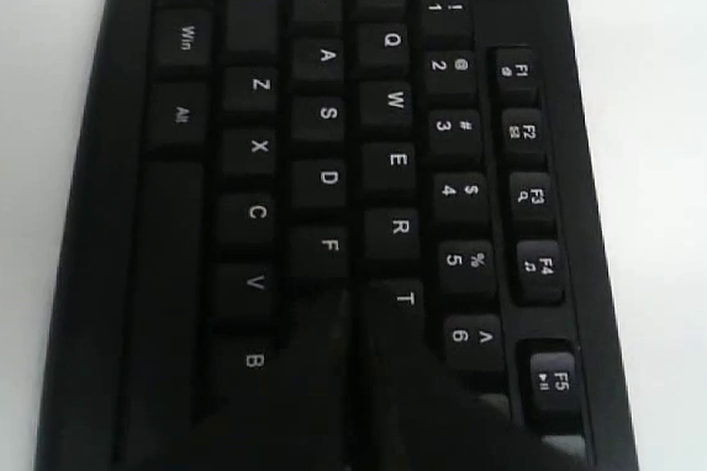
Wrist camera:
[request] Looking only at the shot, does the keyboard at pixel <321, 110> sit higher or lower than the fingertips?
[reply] Higher.
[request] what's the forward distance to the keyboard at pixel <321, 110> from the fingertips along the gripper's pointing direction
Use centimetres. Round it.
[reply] 7 centimetres.
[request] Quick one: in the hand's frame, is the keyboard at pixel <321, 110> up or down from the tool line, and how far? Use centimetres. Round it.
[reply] Up 4 centimetres.
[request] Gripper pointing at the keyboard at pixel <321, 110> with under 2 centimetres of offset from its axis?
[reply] No.
